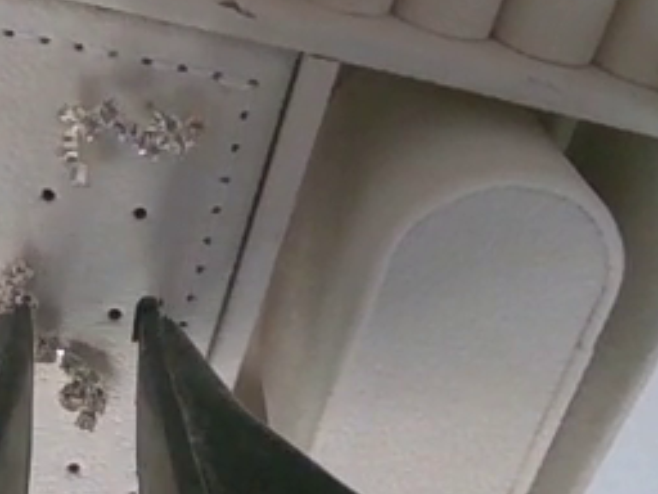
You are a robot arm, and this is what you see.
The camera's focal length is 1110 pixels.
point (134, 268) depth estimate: 0.148 meters.
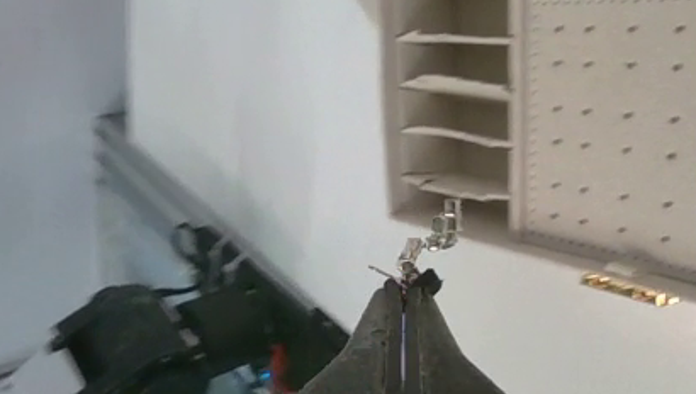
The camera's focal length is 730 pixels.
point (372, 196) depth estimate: 0.468 meters.
